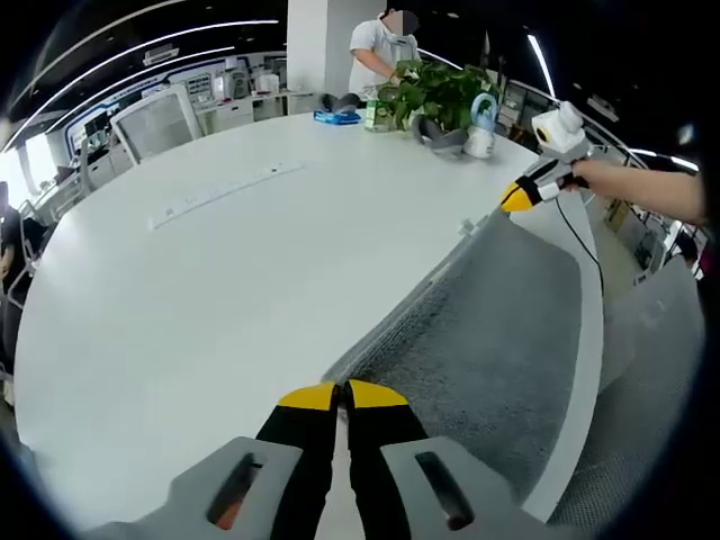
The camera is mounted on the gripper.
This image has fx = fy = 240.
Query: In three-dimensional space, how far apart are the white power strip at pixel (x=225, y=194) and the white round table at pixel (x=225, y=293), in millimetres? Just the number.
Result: 216
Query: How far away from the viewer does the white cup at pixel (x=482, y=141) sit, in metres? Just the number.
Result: 0.529
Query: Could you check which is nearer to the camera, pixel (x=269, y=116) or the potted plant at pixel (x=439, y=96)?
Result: potted plant at pixel (x=439, y=96)
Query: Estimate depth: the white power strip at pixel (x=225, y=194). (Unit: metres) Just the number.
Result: 0.332
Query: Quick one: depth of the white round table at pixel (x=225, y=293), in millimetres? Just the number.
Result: 200
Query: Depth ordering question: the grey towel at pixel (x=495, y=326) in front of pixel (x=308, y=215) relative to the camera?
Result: Yes.
